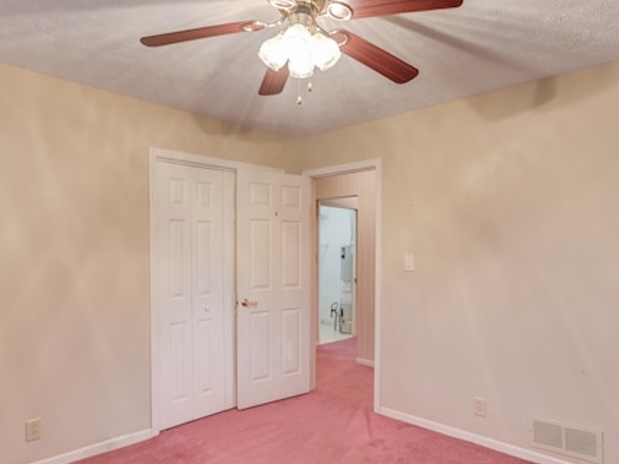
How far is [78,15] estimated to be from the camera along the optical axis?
80.3 inches

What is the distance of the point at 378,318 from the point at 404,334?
0.25m

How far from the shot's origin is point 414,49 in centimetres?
240

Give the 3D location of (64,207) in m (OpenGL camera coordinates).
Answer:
(-1.55, 0.15, -2.74)

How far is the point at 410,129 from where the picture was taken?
345 cm

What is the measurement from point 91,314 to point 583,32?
3234 millimetres

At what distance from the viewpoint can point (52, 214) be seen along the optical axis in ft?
8.81

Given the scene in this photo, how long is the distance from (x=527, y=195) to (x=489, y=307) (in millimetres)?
780

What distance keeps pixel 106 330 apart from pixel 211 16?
81.3 inches

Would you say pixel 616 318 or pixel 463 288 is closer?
pixel 616 318

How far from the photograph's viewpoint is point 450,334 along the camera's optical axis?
3.14m

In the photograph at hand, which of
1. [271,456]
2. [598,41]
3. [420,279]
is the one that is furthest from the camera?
[420,279]

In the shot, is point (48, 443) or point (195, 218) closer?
point (48, 443)

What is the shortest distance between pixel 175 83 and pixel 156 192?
805 millimetres

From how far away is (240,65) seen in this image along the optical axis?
8.40ft

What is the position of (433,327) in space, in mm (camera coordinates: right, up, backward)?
(936, -730, -3235)

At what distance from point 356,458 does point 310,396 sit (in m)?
1.26

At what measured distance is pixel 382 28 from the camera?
2.17 m

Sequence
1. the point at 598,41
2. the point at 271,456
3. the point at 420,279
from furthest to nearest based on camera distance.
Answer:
the point at 420,279, the point at 271,456, the point at 598,41

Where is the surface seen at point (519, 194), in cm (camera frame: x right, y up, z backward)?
(138, 24, -287)

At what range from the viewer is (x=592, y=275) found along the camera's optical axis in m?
2.56

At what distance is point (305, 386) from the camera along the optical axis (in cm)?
402

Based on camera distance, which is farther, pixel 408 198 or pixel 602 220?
pixel 408 198
